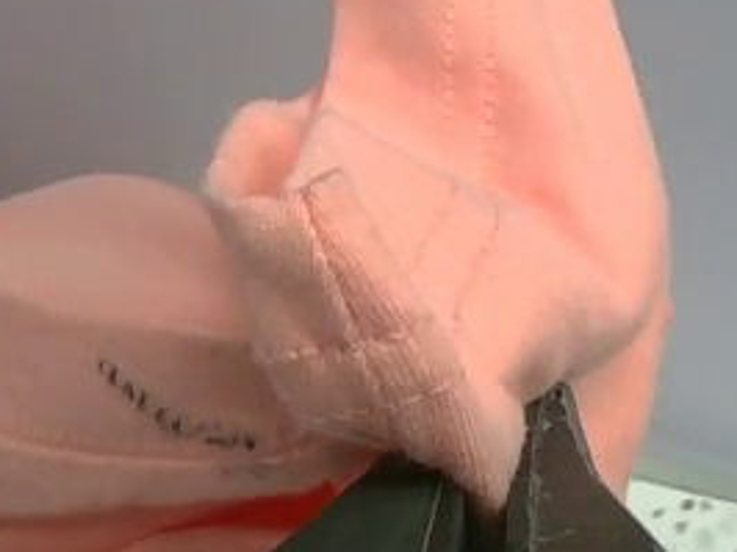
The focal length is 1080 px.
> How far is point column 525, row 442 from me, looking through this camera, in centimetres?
11.4
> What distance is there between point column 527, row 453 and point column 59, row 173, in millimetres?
530
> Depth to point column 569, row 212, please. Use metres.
0.137
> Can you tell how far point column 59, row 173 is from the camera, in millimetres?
605
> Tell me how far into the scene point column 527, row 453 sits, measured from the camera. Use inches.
4.3
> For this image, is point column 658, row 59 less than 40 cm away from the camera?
no
